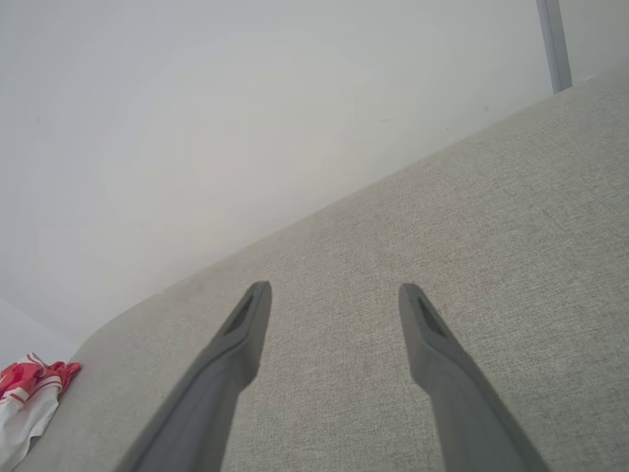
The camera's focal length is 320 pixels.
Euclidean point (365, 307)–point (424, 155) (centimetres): 40.0
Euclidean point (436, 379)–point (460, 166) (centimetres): 29.5
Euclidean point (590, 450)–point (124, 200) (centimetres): 74.0
